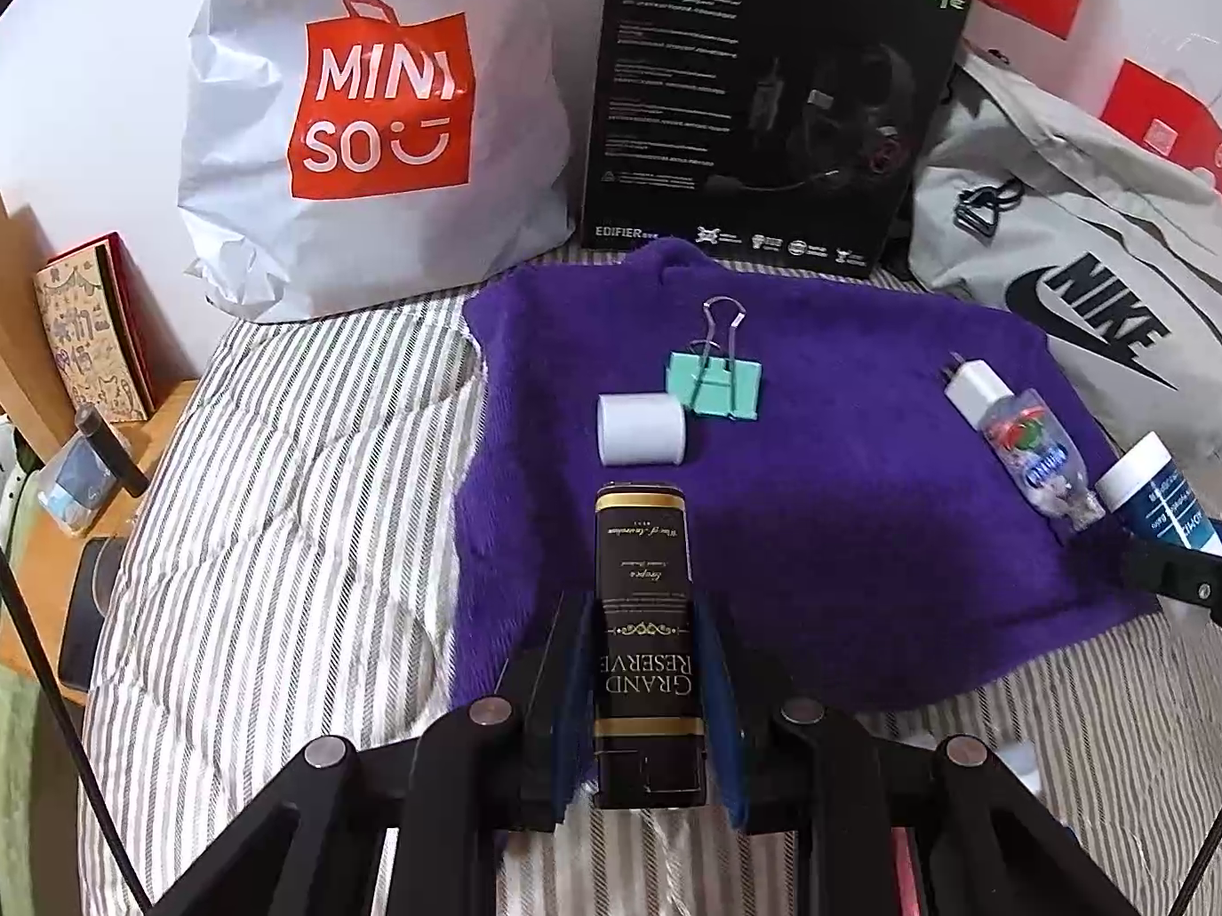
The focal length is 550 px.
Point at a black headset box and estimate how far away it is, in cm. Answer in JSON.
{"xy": [767, 92], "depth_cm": 24.8}
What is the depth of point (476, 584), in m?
0.15
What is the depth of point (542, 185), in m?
0.28
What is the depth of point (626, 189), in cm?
29.8
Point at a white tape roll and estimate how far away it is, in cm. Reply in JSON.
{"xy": [642, 430], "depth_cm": 20.9}
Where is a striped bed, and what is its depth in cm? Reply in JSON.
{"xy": [278, 563], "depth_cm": 18.4}
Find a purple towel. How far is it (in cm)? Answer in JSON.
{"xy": [829, 528], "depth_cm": 21.9}
